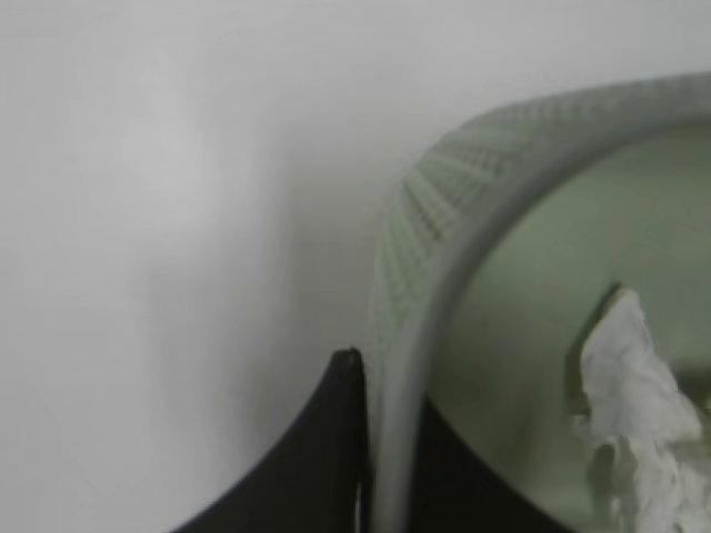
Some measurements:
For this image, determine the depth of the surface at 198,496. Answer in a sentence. The surface at 198,496 is at a depth of 0.228 m.
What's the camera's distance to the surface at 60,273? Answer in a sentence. Relative to the camera, the surface at 60,273 sits at a depth of 0.205 m.
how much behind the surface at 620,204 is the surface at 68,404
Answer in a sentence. The difference in camera distance, the surface at 68,404 minus the surface at 620,204, is 0.032 m.
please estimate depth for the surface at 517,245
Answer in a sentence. Judging by eye, the surface at 517,245 is 0.180 m from the camera.
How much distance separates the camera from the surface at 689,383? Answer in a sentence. The distance from the camera to the surface at 689,383 comes out to 0.197 m.
